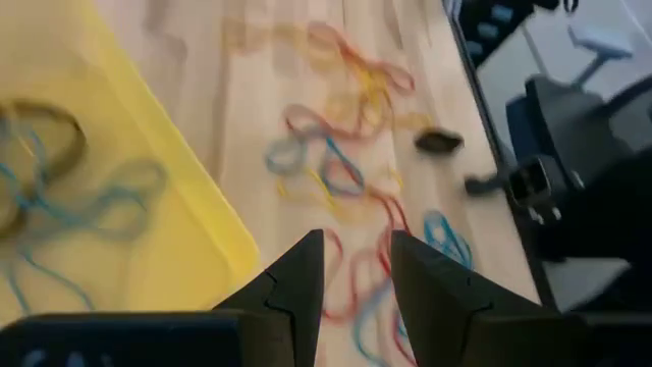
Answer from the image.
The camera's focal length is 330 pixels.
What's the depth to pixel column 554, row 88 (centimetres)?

About 127.0 cm

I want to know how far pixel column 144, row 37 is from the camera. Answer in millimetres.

About 320 mm

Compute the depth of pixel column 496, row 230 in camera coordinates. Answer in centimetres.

About 35.4 cm

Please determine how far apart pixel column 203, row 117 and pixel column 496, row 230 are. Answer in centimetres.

About 32.0 cm

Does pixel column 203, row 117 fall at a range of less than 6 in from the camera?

No

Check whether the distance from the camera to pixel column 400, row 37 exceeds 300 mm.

Yes

